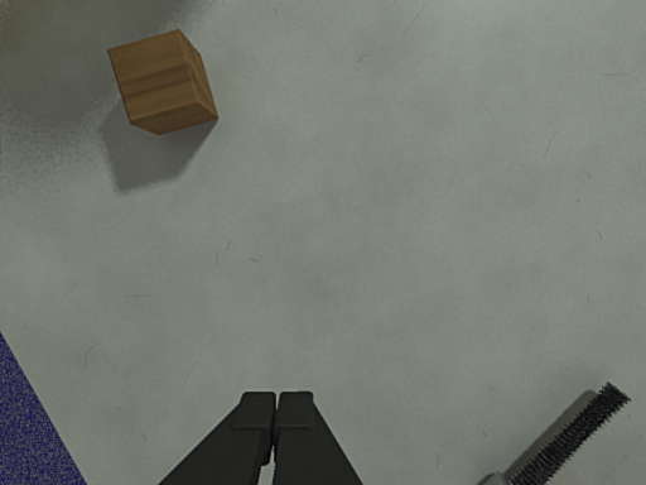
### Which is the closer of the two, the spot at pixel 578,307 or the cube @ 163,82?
The cube @ 163,82

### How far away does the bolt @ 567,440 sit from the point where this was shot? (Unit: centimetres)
About 15.5 centimetres

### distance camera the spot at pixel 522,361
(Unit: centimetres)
About 16.3 centimetres

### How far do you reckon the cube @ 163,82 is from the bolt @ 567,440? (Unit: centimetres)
About 19.7 centimetres

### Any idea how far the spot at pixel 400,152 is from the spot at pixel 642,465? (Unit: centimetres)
About 16.7 centimetres

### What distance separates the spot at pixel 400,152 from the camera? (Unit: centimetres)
About 15.4 centimetres

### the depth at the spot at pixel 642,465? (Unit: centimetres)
About 16.8 centimetres

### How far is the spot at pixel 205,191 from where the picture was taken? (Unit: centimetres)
About 15.6 centimetres

